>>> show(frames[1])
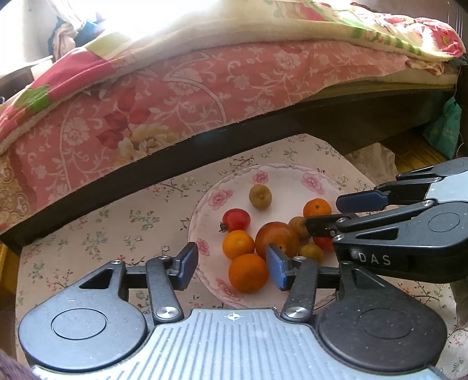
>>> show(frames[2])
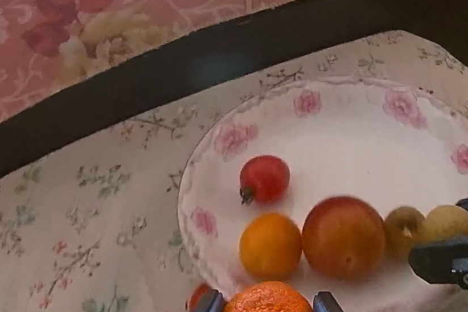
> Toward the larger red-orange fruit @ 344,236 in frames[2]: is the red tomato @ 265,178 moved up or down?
down
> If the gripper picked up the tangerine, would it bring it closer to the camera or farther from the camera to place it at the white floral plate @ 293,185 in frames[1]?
farther
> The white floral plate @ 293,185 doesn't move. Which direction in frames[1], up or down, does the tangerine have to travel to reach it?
up
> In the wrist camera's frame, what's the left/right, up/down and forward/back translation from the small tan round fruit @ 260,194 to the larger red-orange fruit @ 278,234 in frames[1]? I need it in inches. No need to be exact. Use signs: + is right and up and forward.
[0, -1, -2]
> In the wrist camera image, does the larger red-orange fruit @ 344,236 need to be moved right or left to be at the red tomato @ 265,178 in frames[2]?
left
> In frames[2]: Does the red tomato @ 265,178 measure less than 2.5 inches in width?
Yep.
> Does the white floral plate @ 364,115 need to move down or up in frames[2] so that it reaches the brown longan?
down
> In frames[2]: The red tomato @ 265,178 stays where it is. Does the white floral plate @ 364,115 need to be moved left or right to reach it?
left
